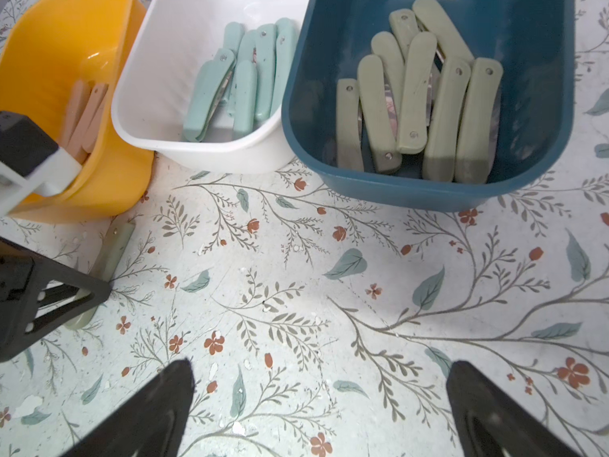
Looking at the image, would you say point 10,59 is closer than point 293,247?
No

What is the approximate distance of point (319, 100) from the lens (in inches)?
8.55

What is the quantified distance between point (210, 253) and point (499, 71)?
272 mm

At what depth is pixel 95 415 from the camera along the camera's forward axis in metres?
0.236

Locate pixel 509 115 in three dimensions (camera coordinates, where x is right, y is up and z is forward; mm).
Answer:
(154, 79, 191)

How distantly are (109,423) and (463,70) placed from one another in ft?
0.889

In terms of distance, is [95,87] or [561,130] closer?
[561,130]

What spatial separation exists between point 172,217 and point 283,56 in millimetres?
181

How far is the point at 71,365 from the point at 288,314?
0.207 meters

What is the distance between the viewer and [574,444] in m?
0.146

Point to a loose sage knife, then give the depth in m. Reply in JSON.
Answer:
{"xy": [116, 248], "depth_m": 0.275}

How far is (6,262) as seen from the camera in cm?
18.1

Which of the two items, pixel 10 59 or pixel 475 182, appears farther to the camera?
pixel 10 59

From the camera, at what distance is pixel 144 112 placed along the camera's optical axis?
25.0cm

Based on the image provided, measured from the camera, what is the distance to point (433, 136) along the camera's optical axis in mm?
198

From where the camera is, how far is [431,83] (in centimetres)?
21.4

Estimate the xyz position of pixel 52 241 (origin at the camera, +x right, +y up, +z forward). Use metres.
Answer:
(-0.267, -0.013, 0.304)

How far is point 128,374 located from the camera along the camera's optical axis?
0.238 meters
